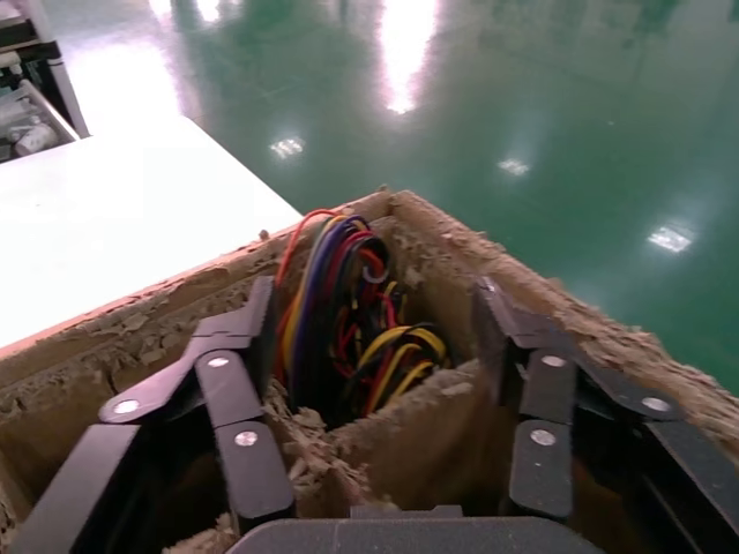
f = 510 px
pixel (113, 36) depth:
284 centimeters
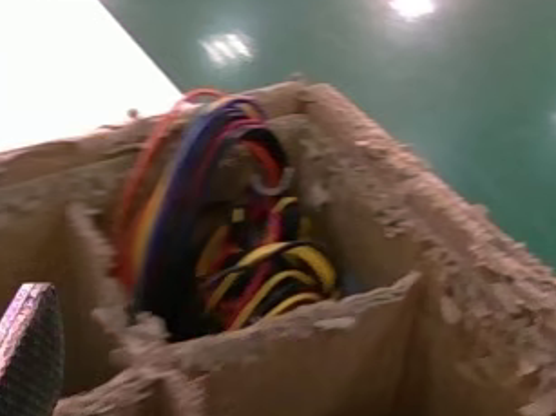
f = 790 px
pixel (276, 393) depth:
25 centimeters
